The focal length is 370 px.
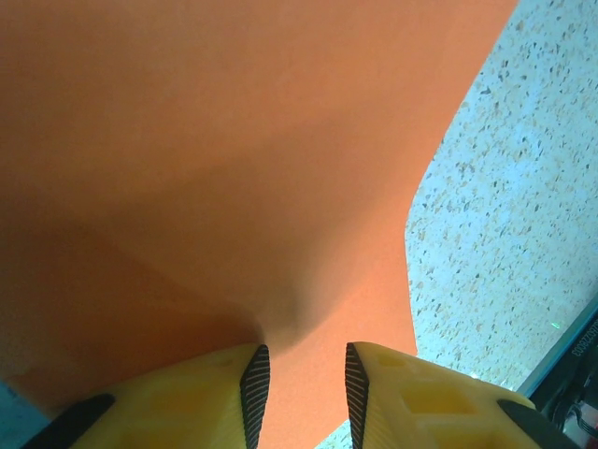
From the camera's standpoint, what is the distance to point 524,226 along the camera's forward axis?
0.540 ft

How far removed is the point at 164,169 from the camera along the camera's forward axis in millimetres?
61

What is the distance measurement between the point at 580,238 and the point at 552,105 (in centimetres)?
12.2

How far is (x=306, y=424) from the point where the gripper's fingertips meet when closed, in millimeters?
36

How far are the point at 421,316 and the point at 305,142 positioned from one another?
0.302ft

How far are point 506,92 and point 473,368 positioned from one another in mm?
136

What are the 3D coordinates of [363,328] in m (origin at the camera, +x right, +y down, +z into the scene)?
(0.020, 0.032, 0.111)

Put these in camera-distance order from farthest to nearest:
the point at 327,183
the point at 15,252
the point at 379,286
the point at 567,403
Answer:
the point at 567,403
the point at 379,286
the point at 327,183
the point at 15,252

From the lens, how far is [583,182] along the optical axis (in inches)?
7.53

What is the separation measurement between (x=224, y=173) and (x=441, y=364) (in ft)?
0.46

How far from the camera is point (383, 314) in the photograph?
0.12 m

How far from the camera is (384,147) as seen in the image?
87mm

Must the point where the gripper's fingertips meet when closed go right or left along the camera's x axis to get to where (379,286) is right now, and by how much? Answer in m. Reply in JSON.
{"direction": "right", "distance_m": 0.023}

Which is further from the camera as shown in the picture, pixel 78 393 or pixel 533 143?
pixel 533 143

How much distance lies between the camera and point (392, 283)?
4.45 inches

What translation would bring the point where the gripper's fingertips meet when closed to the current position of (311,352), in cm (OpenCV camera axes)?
(0.2, 0.1, 0.7)

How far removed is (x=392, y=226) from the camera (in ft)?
0.34

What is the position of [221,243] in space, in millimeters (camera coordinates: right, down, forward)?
(-15, 4, 71)

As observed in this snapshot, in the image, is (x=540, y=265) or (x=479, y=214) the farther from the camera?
(x=540, y=265)

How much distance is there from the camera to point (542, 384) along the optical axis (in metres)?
0.28

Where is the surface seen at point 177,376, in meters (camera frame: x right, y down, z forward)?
(-0.024, 0.029, 0.070)

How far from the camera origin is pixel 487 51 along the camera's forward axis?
0.348 ft

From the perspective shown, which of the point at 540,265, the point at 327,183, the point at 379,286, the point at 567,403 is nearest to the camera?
the point at 327,183

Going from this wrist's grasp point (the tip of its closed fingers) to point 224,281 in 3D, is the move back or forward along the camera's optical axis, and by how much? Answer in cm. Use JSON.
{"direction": "back", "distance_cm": 1.8}

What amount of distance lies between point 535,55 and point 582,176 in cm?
9.8

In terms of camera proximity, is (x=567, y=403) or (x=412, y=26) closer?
(x=412, y=26)
